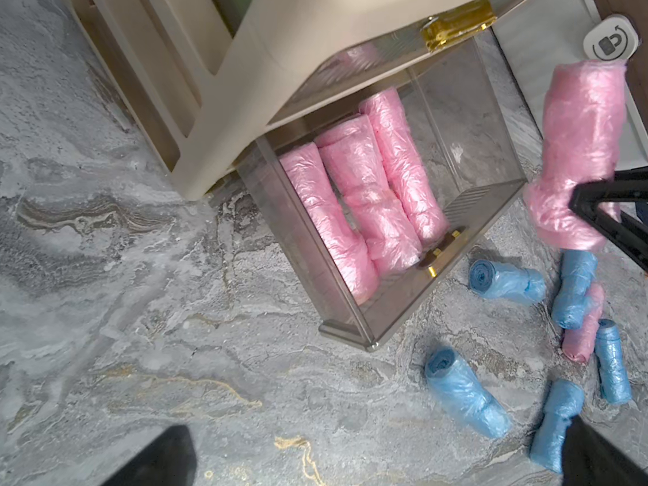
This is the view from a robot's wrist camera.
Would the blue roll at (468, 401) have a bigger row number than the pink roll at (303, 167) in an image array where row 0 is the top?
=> yes
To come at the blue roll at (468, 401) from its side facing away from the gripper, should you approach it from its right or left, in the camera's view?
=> right
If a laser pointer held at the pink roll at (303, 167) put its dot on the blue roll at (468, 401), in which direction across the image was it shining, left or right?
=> right
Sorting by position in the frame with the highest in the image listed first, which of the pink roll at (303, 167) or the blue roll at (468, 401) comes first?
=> the pink roll
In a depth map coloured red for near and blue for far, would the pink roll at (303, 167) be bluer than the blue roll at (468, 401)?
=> no
